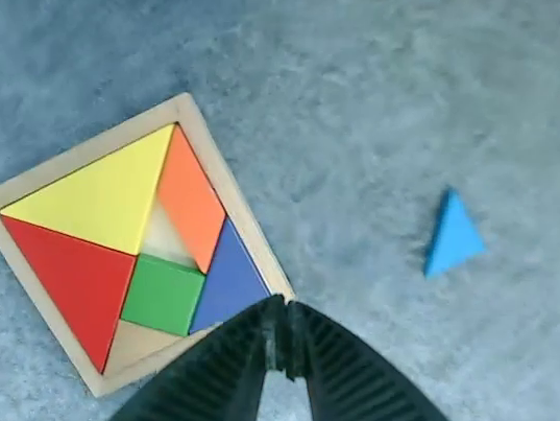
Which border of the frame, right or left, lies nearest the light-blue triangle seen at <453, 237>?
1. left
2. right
2. right
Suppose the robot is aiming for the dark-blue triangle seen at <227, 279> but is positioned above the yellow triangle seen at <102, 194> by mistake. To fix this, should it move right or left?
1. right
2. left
1. right
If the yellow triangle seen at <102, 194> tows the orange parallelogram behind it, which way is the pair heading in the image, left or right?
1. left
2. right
1. left
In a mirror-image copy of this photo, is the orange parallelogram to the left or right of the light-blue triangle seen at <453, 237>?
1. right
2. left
1. right
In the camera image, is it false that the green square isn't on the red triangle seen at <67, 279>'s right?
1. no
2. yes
2. yes
